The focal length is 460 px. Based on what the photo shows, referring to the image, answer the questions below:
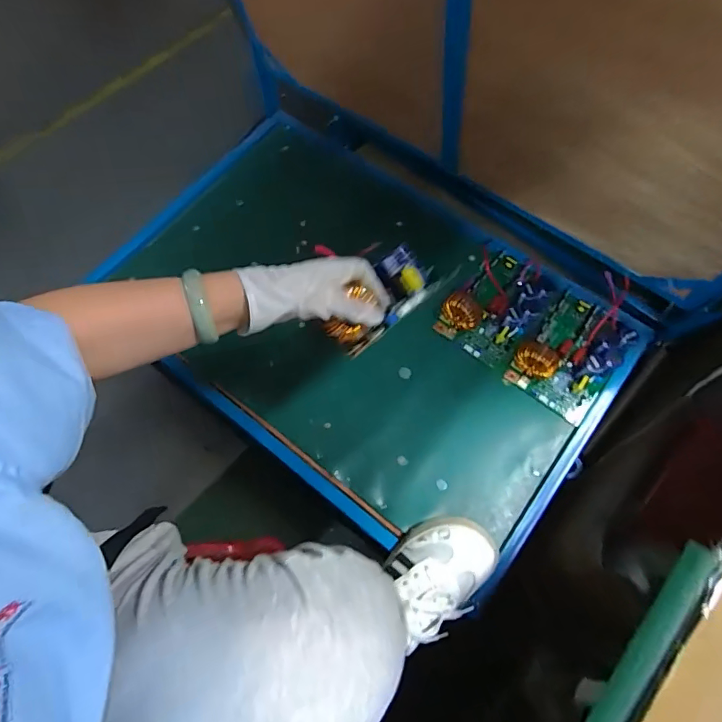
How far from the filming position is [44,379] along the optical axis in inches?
11.76

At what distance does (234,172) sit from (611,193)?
716mm

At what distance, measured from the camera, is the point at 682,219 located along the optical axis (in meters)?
0.537

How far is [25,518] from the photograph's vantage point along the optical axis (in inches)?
9.04

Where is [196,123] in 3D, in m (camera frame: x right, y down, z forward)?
(-0.509, -0.737, 1.428)

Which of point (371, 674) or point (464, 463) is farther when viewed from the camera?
point (464, 463)

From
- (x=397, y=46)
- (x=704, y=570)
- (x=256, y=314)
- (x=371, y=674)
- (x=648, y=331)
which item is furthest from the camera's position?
(x=648, y=331)

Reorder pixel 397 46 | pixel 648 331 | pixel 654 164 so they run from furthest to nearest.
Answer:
pixel 648 331, pixel 397 46, pixel 654 164

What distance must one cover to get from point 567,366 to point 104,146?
1.607 meters

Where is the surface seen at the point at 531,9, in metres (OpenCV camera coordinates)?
(0.172, -0.355, 0.465)

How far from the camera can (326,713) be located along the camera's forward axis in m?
0.250

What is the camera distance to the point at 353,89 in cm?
74.5

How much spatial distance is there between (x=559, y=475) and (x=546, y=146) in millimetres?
468

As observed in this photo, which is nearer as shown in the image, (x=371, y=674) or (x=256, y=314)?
(x=371, y=674)

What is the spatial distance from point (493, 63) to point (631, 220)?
0.262m

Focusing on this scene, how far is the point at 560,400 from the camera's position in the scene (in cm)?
73.7

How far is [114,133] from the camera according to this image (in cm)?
152.7

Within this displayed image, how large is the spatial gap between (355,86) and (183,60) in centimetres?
106.3

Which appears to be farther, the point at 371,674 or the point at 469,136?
the point at 469,136

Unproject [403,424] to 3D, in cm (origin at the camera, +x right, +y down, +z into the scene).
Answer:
(6.8, 10.3, 73.9)

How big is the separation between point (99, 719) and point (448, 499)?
498 millimetres

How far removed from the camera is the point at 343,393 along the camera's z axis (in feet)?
2.499

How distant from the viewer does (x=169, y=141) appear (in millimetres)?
1473
